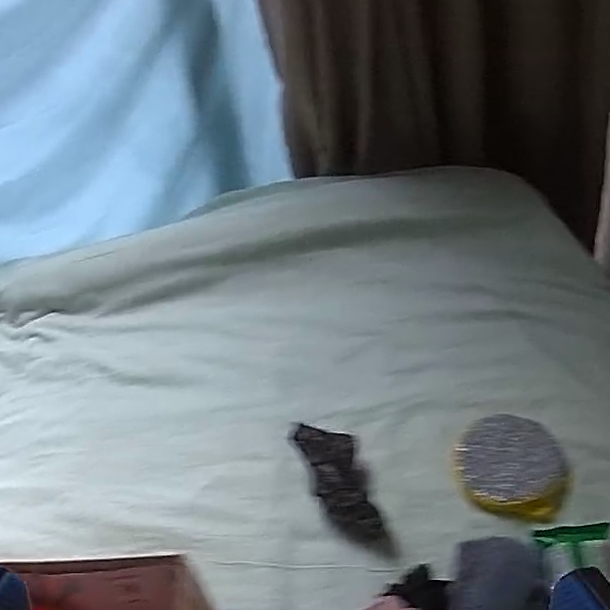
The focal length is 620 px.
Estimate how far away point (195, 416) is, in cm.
66.0
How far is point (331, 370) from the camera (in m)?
0.666
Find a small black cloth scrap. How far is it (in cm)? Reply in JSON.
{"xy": [421, 597], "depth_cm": 45.9}
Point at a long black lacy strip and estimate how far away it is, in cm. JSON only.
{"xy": [338, 482], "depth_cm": 53.3}
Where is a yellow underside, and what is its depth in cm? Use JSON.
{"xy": [531, 510], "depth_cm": 50.6}
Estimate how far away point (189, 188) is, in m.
1.112
